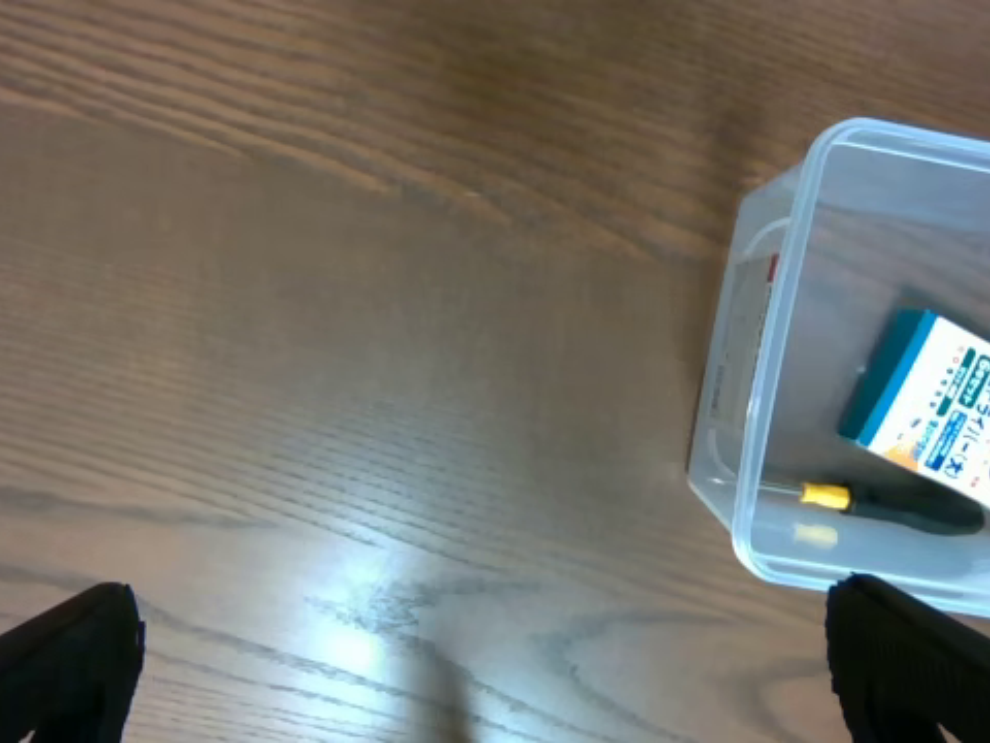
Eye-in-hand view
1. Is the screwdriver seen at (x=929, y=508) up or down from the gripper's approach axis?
It's down in the gripper's frame.
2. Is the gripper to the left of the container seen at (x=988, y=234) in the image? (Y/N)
Y.
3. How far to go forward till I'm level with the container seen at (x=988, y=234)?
Approx. 28.9 cm.
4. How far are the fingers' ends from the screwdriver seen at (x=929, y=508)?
It's 36.1 cm.
